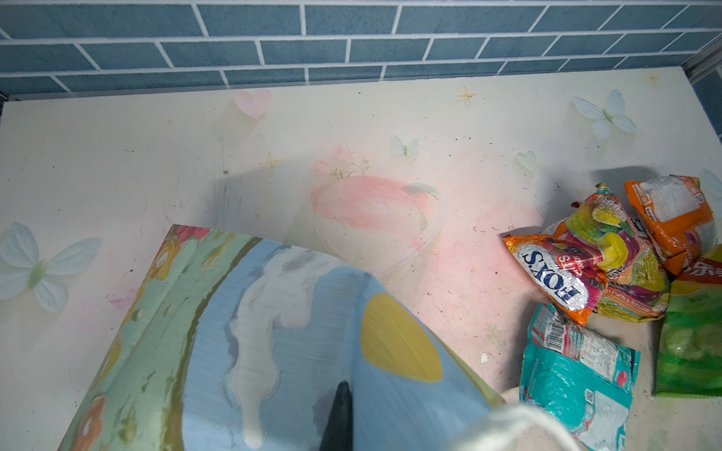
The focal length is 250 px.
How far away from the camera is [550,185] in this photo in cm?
39.1

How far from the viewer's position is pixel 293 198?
34.3cm

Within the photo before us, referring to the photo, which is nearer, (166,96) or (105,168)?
(105,168)

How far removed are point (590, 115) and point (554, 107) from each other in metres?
0.065

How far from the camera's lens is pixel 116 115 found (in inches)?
13.55

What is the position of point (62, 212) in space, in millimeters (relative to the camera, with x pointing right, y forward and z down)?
(-353, 310, -41)

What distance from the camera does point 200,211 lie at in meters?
0.327

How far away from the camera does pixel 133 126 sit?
0.344 metres

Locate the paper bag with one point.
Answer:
[273, 332]

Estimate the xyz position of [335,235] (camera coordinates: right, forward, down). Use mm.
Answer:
(-20, 337, -13)

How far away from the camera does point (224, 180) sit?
0.339 m

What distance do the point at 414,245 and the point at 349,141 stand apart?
17.0 centimetres

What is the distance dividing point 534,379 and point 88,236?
549 millimetres

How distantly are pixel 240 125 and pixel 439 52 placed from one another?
1.068ft

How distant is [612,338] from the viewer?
1.127 ft

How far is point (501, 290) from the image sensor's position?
34.3 centimetres

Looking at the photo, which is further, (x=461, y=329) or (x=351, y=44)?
(x=351, y=44)
